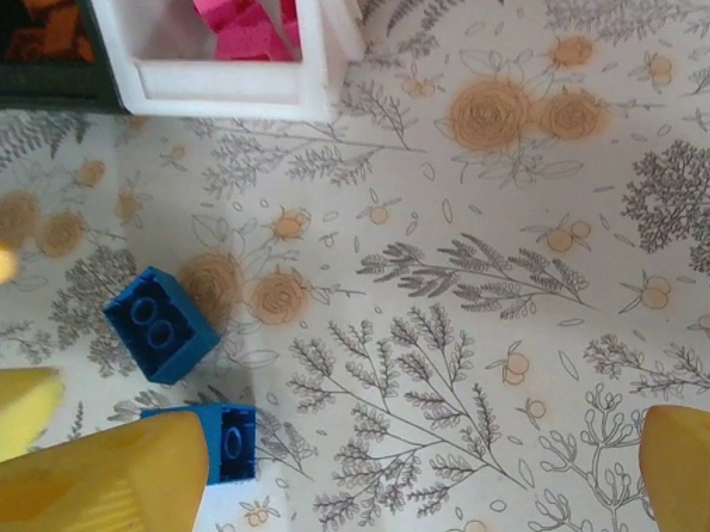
I need the gripper to get away from the white bin near (157, 42). In the image, should it go down or up? Answer: down
To line up with the blue lego near (162, 326), should the gripper sidestep left or right? Answer: left
Judging by the image, which way, down or up, should the white bin near (157, 42) go to reach the blue lego near (162, 326)? Answer: down
gripper close to the white bin near (157, 42): should it move right or left to back off? Answer: right
